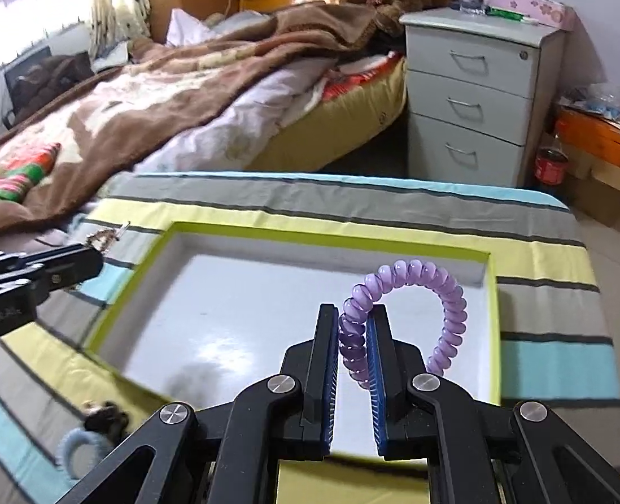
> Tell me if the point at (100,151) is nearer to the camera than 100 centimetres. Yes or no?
yes
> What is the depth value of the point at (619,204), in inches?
30.2 inches
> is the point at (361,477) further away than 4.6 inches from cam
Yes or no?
yes
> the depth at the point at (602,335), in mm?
187 millimetres
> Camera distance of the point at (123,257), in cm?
34.0 centimetres
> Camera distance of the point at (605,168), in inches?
29.2 inches
